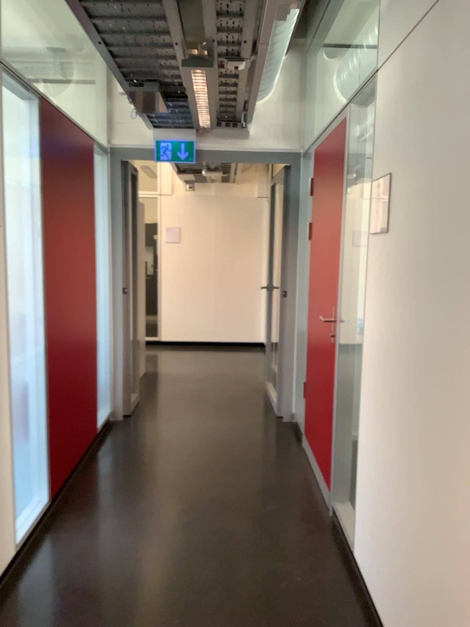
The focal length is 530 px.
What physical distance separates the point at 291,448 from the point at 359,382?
1.62 meters

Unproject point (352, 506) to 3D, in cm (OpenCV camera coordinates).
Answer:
(51, 86, 232)

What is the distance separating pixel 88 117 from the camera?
401cm

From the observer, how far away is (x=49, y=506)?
2844 mm

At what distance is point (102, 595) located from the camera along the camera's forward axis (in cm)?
216

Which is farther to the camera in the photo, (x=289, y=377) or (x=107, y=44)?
(x=289, y=377)

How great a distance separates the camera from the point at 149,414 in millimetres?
4484

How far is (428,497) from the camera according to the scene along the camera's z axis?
1.49m

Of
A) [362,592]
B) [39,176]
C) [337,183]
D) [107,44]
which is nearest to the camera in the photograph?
[362,592]

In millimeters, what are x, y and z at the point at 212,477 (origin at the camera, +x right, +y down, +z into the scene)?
(-143, 1030, 3273)

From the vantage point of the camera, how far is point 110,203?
4055 millimetres

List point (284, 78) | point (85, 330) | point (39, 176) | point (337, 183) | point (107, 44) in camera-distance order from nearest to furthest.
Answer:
1. point (107, 44)
2. point (39, 176)
3. point (337, 183)
4. point (85, 330)
5. point (284, 78)

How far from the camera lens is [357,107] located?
2.48 metres

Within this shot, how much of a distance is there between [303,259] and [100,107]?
6.38 feet

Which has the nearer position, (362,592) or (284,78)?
(362,592)

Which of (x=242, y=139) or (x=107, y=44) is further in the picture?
(x=242, y=139)

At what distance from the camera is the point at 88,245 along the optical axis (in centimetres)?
351

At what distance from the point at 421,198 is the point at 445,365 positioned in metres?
0.52

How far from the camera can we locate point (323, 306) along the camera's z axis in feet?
10.6

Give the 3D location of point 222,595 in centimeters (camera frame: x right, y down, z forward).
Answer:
(-5, 117, 218)

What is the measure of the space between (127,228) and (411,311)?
10.6 ft

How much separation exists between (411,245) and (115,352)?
9.86ft

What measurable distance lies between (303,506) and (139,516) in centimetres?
90
